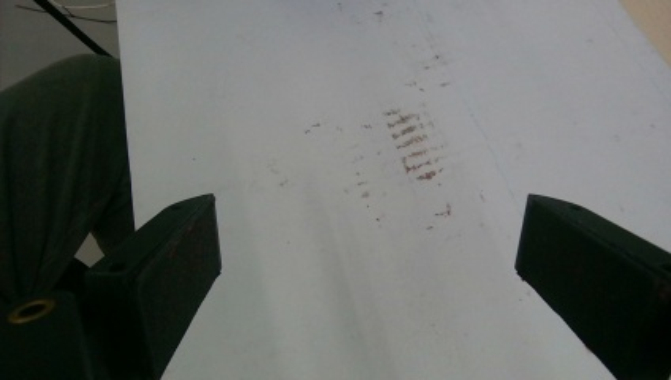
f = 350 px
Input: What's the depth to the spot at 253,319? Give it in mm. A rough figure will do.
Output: 249 millimetres
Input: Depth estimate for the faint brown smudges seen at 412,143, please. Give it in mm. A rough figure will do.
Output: 297 millimetres
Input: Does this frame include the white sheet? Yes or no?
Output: yes
